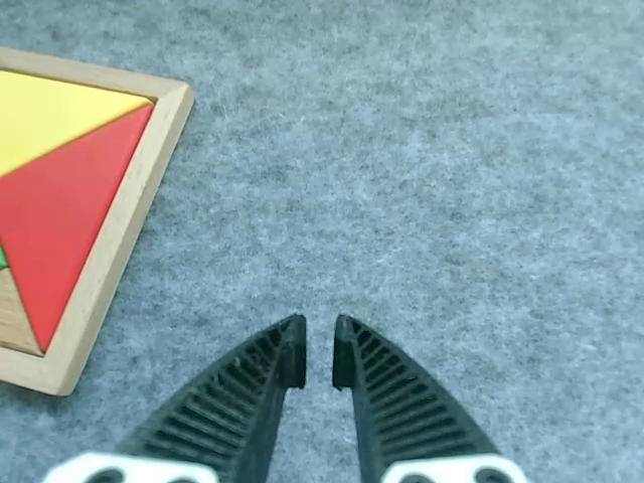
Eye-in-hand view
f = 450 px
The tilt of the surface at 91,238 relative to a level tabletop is 8 deg.
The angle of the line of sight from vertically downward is 19 deg.
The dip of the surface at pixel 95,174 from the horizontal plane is 2 deg.
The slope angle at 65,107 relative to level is 1 deg.
